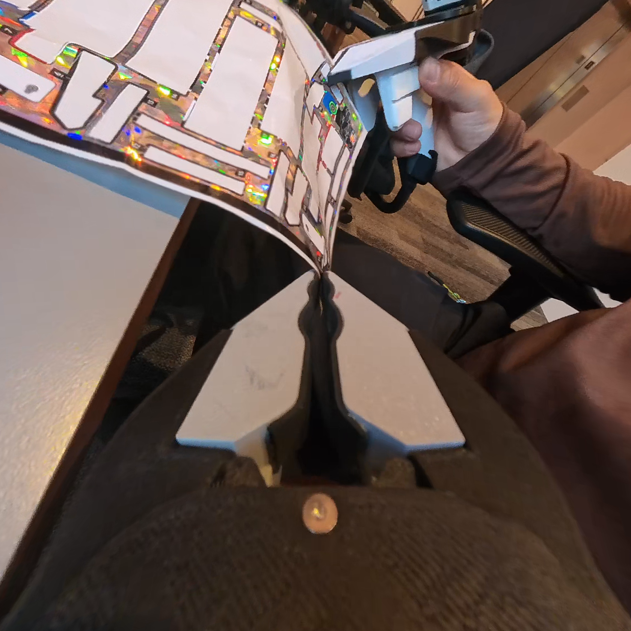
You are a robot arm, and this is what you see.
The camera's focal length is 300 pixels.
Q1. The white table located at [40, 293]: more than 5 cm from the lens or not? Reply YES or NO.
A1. YES

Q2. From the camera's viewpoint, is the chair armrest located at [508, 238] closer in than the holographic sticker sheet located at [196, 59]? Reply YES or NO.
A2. NO

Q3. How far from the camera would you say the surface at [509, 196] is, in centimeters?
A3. 30.1 cm

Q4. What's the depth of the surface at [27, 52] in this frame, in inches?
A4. 3.7 in

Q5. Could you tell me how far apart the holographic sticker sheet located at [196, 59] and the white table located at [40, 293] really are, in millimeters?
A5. 109 mm

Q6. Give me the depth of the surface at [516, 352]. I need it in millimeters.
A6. 248 mm

